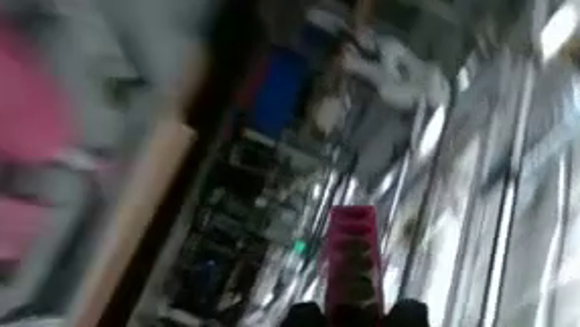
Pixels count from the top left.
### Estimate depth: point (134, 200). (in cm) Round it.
The camera is 45 centimeters from point (134, 200).

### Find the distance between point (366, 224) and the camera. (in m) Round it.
0.13 meters, roughly.

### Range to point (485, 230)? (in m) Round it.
About 4.78 meters.

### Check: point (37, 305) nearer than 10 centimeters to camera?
No.

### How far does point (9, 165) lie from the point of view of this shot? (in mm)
162 millimeters, roughly.

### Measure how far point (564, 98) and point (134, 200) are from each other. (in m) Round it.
About 4.66 meters.

